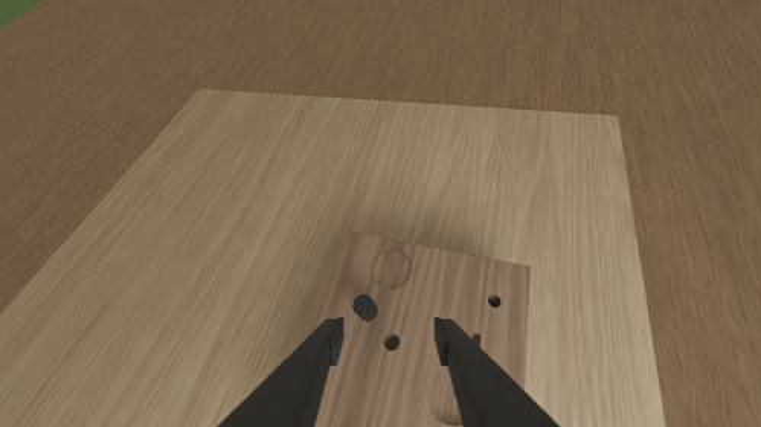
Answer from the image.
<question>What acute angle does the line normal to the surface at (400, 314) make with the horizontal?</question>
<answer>about 90°</answer>
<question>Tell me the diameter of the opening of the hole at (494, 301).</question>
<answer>about 0.01 metres</answer>
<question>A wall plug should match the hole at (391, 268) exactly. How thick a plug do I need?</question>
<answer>about 0.04 metres</answer>
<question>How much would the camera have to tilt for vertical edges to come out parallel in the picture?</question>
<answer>about 58°</answer>
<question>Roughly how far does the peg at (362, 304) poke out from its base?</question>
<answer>about 0.02 metres</answer>
